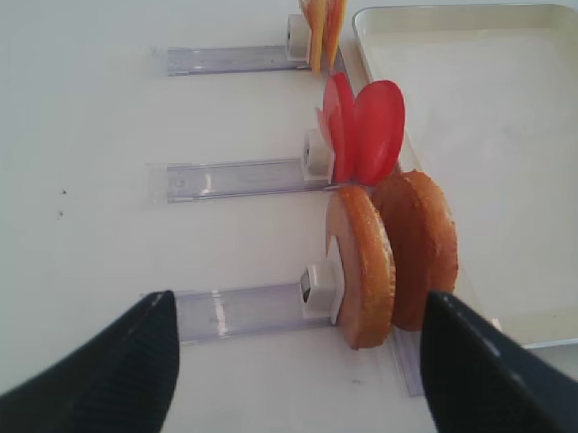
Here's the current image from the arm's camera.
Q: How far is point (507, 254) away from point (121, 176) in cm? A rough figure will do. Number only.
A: 30
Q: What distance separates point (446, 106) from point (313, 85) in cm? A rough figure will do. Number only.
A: 13
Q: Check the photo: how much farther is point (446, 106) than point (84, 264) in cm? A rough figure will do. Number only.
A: 11
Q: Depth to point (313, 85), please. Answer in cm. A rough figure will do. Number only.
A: 46
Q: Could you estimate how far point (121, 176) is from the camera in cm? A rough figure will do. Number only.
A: 39
